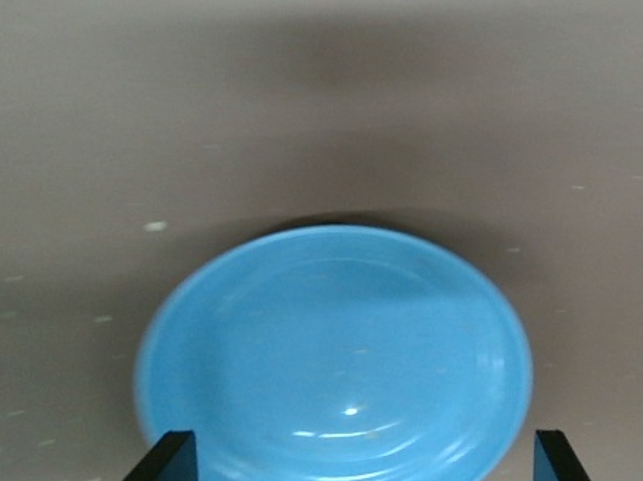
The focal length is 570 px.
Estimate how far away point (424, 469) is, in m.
0.342
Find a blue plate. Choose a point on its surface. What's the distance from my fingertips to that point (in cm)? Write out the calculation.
Where the fingertips would meet: at (368, 442), depth ≈ 16.4 cm
Blue plate: at (345, 367), depth ≈ 31.2 cm
Forward = object depth − fingertip depth = 31.2 − 16.4 = 14.8 cm
Right of the fingertips ≈ -2.2 cm
Down from the fingertips ≈ 1.4 cm
Straight-line distance = √(forward² + right² + down²) = √(14.8² + (-2.2)² + 1.4²) = 15.0 cm
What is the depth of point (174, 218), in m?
0.278
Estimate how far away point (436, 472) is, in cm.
34.1
